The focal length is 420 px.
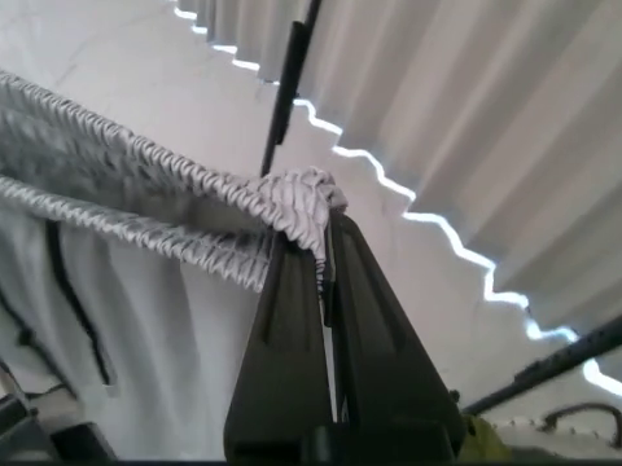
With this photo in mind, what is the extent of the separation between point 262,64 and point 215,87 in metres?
0.255

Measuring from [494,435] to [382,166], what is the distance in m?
1.236

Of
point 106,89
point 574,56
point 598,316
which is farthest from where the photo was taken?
point 106,89

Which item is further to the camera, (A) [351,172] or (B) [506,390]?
(A) [351,172]

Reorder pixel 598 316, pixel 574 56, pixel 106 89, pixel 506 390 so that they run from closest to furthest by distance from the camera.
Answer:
1. pixel 506 390
2. pixel 574 56
3. pixel 598 316
4. pixel 106 89

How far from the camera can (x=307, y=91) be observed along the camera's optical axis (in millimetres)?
1871

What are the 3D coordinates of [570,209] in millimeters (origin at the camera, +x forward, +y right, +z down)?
(1250, 743, -69)

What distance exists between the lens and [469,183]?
4.944 feet

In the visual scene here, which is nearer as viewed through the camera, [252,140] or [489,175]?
[489,175]

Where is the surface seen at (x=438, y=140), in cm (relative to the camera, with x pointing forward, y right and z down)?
(152.0, 44.8, -32.9)

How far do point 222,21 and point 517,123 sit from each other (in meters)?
1.433

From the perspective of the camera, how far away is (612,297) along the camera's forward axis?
1.260 meters

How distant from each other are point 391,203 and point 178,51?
1248 mm

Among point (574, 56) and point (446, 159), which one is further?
point (446, 159)

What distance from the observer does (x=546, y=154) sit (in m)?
1.246

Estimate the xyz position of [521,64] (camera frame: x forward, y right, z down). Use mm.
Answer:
(1203, 584, -472)

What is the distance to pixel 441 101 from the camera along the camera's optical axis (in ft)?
4.715

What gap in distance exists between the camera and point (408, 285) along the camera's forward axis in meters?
1.442

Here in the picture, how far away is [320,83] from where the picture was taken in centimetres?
179.1

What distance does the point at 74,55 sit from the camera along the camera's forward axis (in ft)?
5.703

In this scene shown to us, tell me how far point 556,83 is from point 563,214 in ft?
1.220

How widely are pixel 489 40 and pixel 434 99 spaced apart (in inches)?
9.71

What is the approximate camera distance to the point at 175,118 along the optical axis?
1662mm
